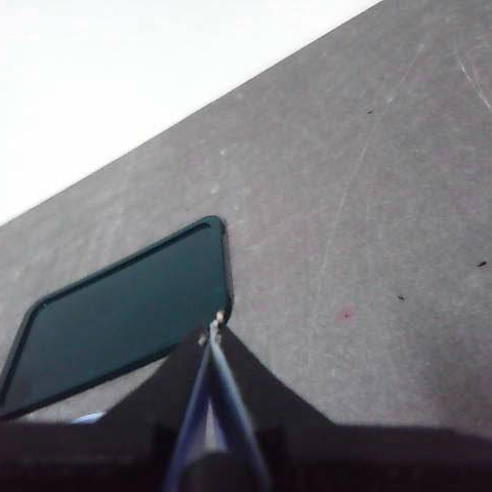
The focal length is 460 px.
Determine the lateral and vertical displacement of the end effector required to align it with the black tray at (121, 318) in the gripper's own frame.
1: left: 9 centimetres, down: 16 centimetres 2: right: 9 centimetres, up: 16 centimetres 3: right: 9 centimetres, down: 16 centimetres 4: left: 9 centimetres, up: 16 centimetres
1
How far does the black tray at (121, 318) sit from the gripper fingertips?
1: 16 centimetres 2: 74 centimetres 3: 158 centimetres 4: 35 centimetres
4
